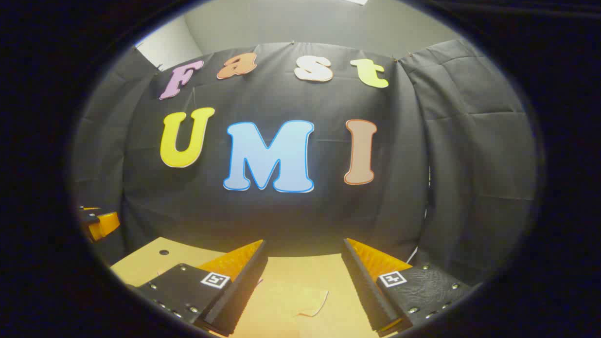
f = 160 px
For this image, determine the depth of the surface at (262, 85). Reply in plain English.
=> The depth is 676 millimeters.
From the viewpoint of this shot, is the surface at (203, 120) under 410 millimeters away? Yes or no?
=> No
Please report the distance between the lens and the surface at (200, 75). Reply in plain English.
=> Somewhere near 664 millimeters.
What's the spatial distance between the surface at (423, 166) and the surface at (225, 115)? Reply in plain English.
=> They're about 991 millimeters apart.
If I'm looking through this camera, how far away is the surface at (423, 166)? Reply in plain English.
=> The camera is 594 millimeters from the surface at (423, 166).
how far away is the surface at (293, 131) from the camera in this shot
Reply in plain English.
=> About 628 millimeters.
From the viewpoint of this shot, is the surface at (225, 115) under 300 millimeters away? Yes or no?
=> No
